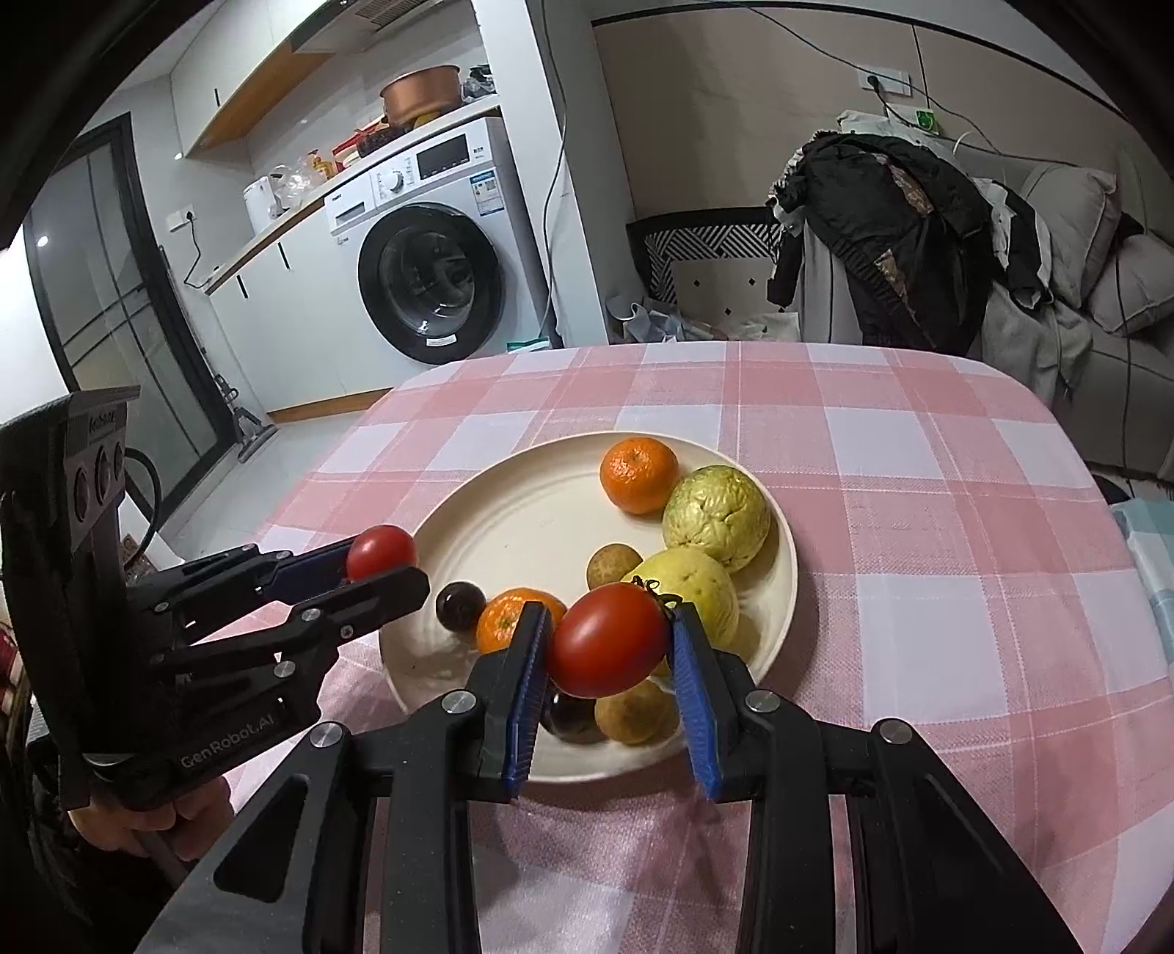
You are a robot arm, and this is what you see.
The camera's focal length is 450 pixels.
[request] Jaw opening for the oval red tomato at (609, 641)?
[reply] About 3.3 centimetres.
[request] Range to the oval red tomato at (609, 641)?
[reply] 10.4 centimetres.
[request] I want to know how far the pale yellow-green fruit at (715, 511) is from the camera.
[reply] About 17.7 centimetres.
